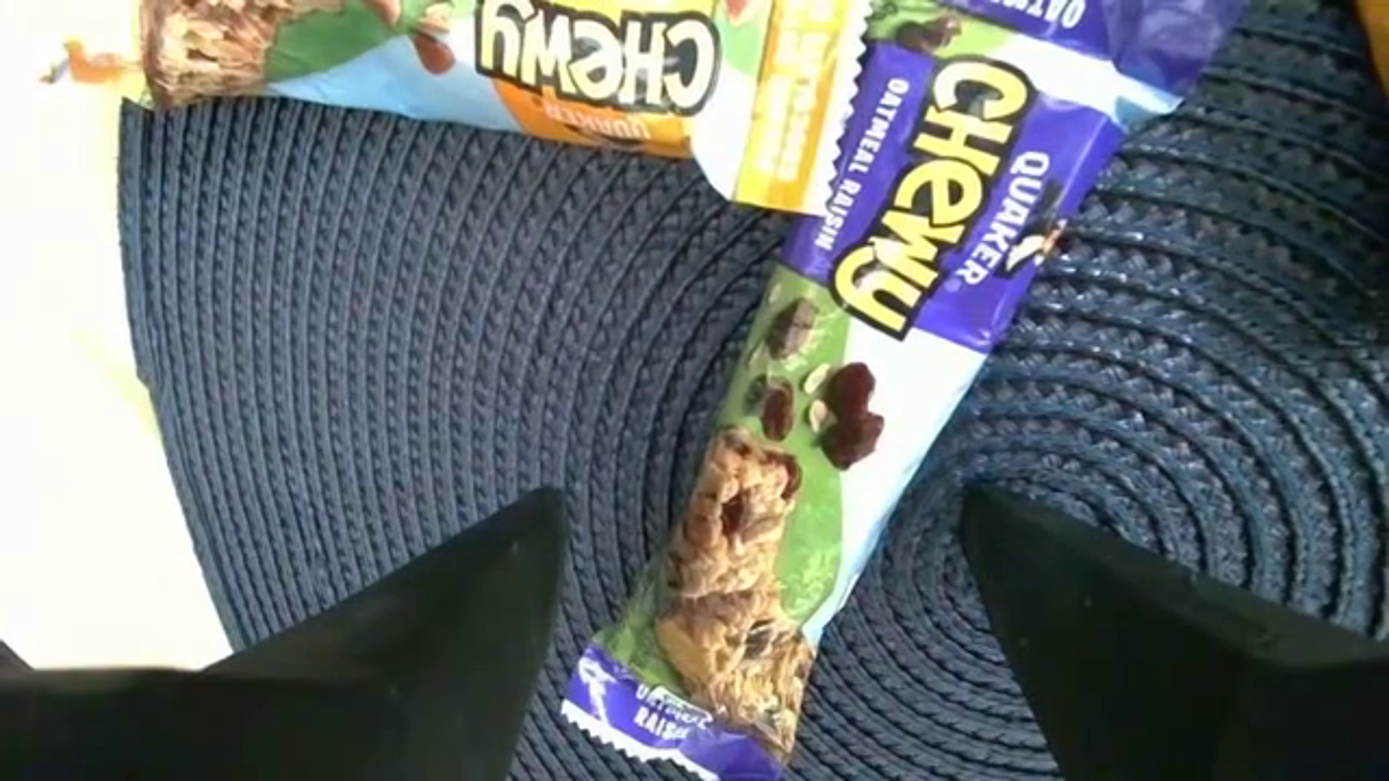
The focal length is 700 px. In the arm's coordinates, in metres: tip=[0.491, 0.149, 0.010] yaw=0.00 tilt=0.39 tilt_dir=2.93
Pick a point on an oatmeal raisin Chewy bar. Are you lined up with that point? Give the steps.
Oatmeal raisin Chewy bar: pixel (836, 413)
Going straight down, the gripper lands at: (774, 509)
Error right in the image ~ 0.010 m
Error up in the image ~ 0.019 m
Image right, in the arm's axes = (cos(yaw), sin(yaw)) = (cos(0.00), sin(0.00)) = (1.000, 0.000)
Image up, in the arm's axes = (-sin(yaw), cos(yaw)) = (0.000, 1.000)
Move = error right * image right + error up * image up = 0.010 * (1.000, 0.000) + 0.019 * (0.000, 1.000) = (0.010, 0.019) m
Goal = tip + move = (0.491, 0.149) + (0.010, 0.019) = (0.501, 0.168) m
Distance to move = sqrt(0.010**2 + 0.019**2) = 0.021 m
Lined up (within 0.02 m)? 0.021 >= 0.02, so no
